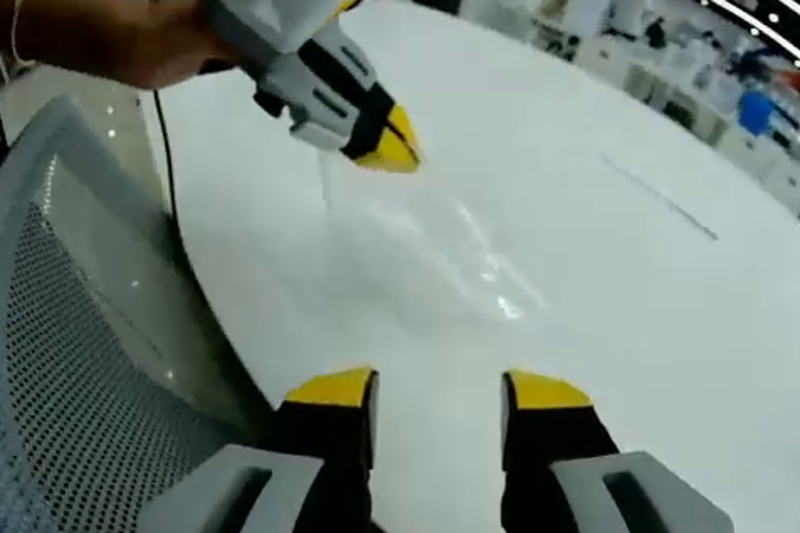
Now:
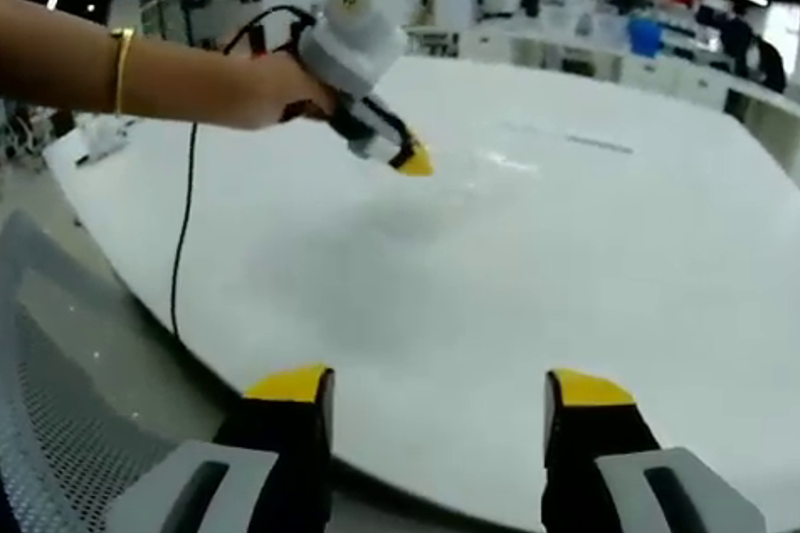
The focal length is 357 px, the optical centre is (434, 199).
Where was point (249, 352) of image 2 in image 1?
[274, 329]
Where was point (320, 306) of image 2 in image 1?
[366, 305]
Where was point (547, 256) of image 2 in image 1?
[609, 332]
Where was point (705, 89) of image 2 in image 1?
[791, 188]
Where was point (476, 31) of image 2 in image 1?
[599, 43]
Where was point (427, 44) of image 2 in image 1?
[545, 37]
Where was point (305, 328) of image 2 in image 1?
[342, 325]
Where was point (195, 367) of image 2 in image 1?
[210, 319]
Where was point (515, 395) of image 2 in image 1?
hidden
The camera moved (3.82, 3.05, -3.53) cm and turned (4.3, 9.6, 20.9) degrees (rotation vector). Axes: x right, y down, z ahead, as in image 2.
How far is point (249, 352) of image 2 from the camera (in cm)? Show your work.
Same point in image 1: (274, 329)
Lens distortion: too large to triangulate
Depth by eye ≈ 23.1 cm
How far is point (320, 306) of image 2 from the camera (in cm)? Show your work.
Same point in image 1: (366, 305)
Lens distortion: too large to triangulate
Depth by eye ≈ 27.9 cm
